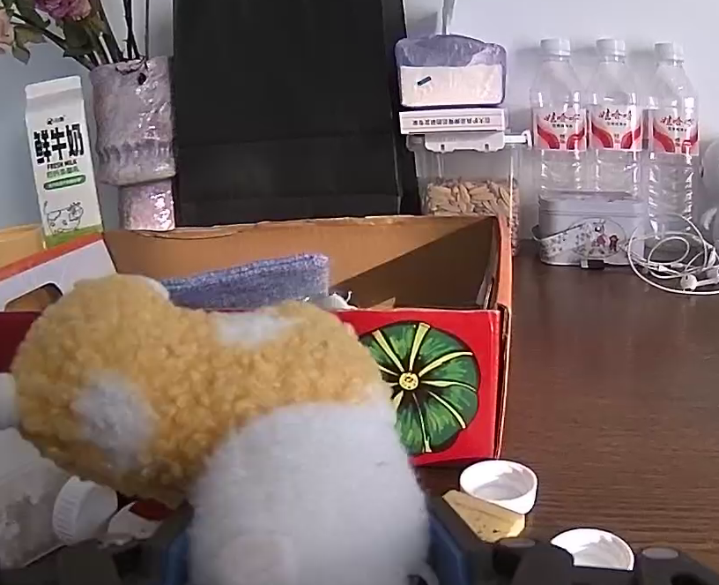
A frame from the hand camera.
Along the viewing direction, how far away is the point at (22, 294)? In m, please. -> That's 0.414 m.
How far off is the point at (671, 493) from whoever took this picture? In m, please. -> Looks like 0.236 m.
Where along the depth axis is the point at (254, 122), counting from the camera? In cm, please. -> Depth: 68.7 cm.
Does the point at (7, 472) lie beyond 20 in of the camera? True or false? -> False
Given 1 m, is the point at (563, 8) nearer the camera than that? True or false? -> True
